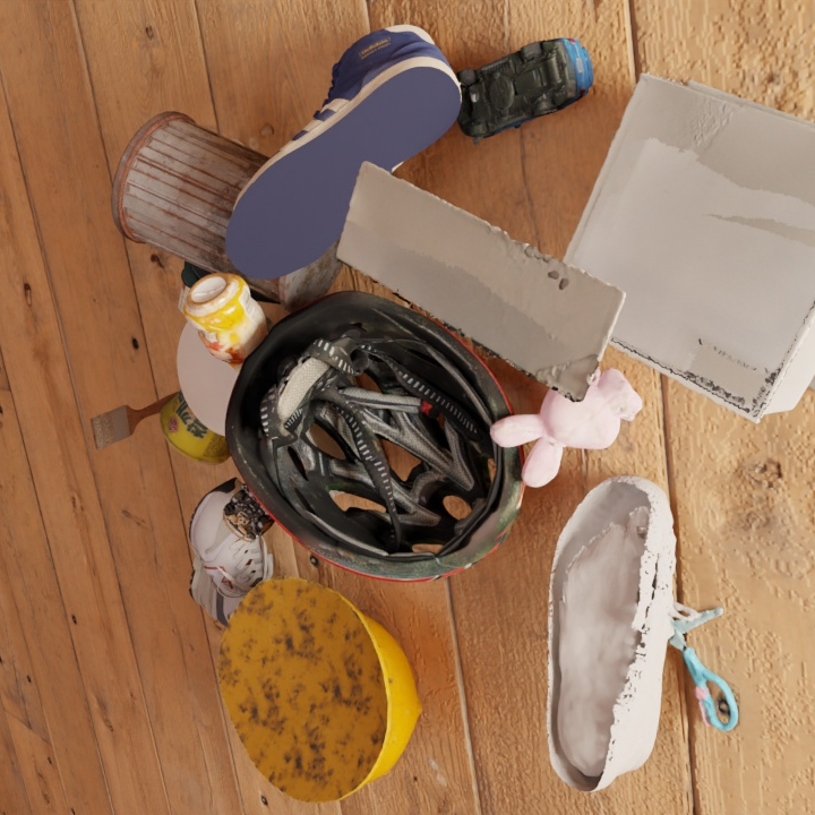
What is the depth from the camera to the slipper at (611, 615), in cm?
80.4
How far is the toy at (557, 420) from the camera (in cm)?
80.0
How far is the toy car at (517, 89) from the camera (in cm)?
76.3
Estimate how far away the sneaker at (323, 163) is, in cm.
84.7
